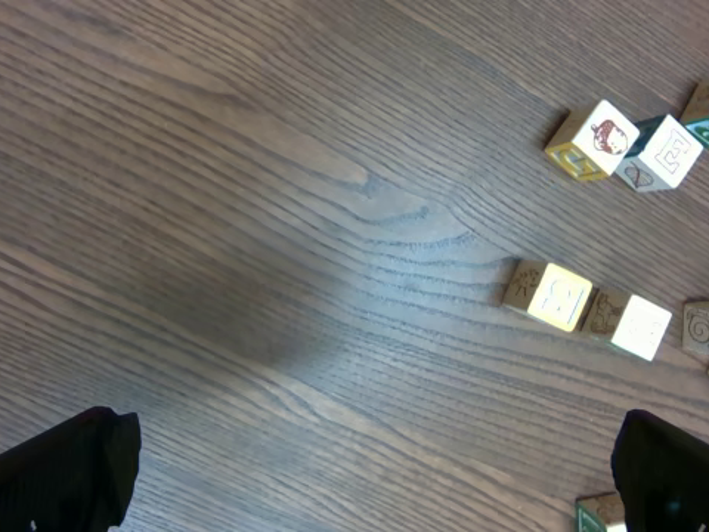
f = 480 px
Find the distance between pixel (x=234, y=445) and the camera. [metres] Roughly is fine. 0.27 metres
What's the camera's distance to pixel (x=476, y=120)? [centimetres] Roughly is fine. 28 centimetres
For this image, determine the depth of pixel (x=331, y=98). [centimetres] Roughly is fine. 26 centimetres
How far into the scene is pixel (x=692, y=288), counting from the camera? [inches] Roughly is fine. 12 inches
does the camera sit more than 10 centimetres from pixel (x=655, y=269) yes
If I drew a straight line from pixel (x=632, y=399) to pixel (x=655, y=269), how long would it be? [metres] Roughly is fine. 0.09 metres
